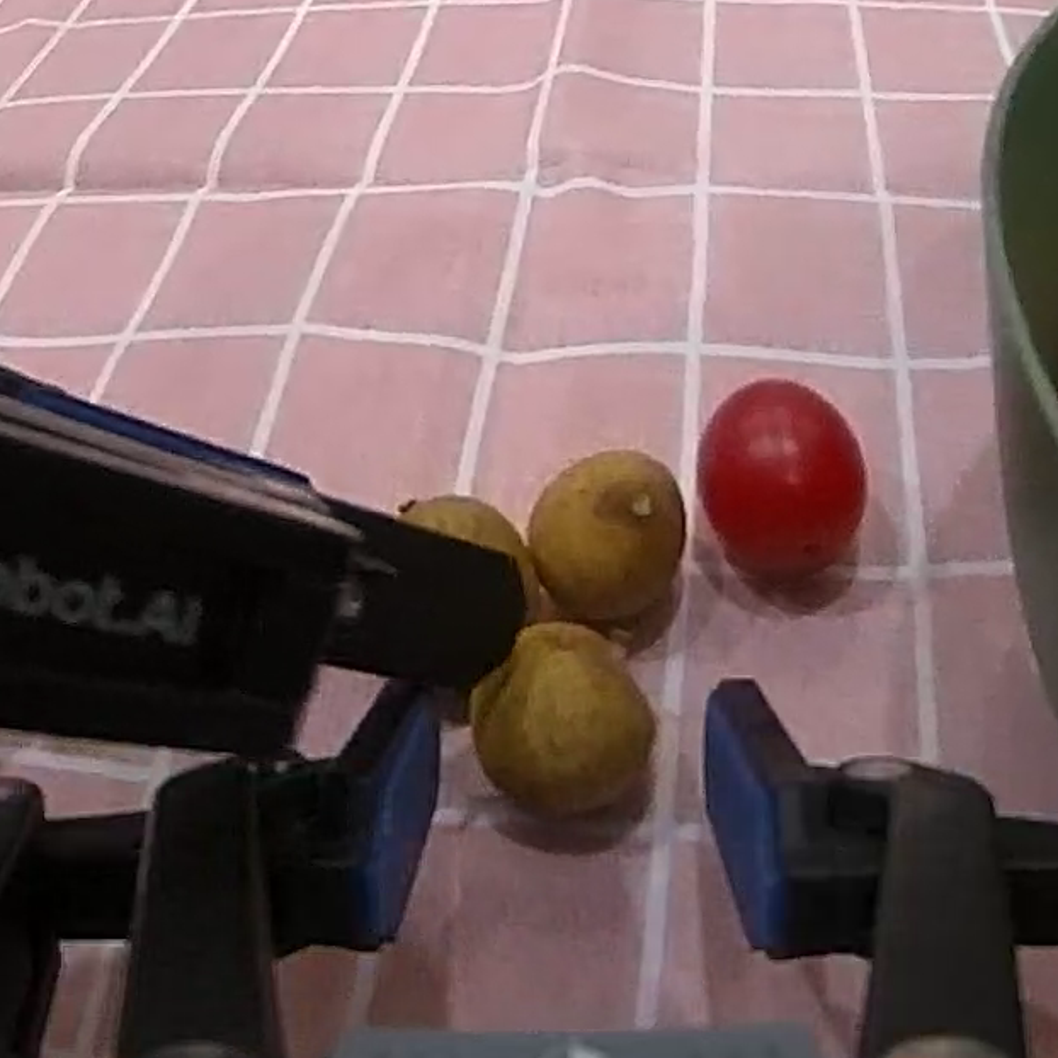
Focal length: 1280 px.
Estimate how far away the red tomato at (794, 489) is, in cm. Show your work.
Physical size ≈ 2.6 cm
Edges: (696, 489), (868, 489)
Apparent size = 868 - 696 = 172 px
Distance = focal length * physical size / apparent size = 1280 * 2.6 / 172 = 19.3 cm
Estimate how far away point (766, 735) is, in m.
0.122
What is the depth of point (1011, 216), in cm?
14.8
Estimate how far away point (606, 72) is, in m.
0.304
